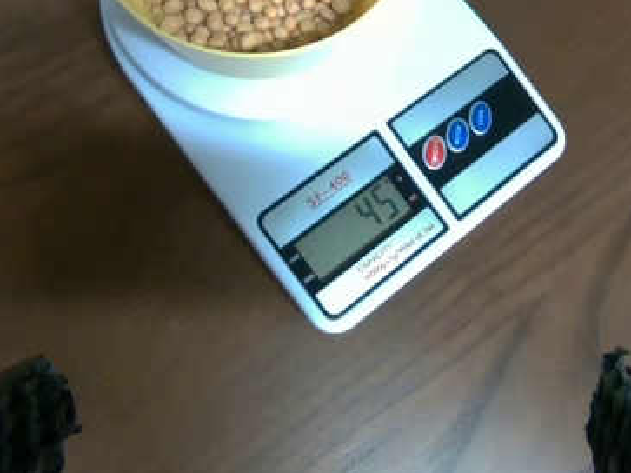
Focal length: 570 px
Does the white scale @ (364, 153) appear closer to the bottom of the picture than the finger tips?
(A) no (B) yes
A
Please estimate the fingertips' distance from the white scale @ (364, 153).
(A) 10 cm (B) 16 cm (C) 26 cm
B
